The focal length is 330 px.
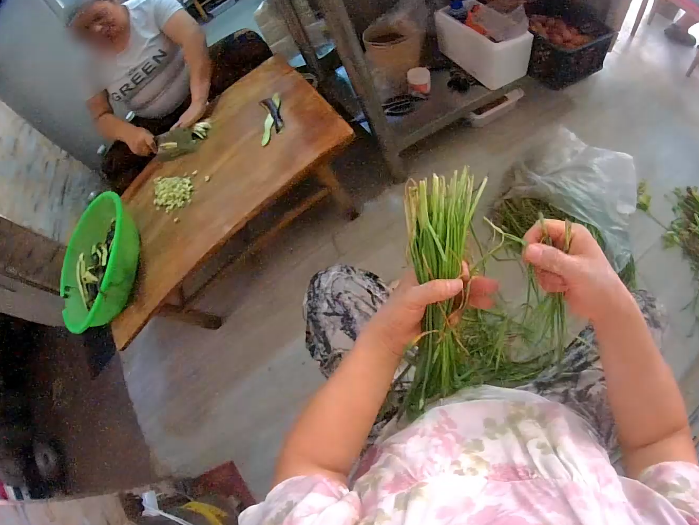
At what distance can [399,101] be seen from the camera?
0.890 meters

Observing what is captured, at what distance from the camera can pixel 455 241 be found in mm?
317

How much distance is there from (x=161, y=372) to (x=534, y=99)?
1.731m

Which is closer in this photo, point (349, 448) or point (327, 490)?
point (327, 490)

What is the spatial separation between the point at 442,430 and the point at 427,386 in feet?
0.255

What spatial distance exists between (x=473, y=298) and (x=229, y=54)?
107.9 cm

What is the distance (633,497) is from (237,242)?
87.8 cm

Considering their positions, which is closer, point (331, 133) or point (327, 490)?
point (327, 490)

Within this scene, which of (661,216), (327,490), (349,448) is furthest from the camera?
(661,216)

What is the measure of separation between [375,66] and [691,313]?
127.6 centimetres

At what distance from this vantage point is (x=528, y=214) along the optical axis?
0.791 metres

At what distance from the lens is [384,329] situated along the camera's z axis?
343mm

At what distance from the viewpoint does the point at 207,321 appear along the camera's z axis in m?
1.090

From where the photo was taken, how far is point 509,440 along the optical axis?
266 mm

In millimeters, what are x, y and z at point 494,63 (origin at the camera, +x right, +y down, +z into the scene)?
(391, -597, 754)

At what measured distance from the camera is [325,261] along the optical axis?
1037mm

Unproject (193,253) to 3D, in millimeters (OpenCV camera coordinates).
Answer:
(-411, -28, 777)

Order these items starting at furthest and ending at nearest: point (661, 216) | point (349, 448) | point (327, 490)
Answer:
1. point (661, 216)
2. point (349, 448)
3. point (327, 490)

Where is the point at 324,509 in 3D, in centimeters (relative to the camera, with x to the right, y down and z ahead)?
(-2.9, 18.0, 19.0)

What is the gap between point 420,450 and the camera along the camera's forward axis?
0.851ft

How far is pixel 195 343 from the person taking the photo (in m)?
1.130

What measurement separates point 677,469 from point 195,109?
3.999 ft
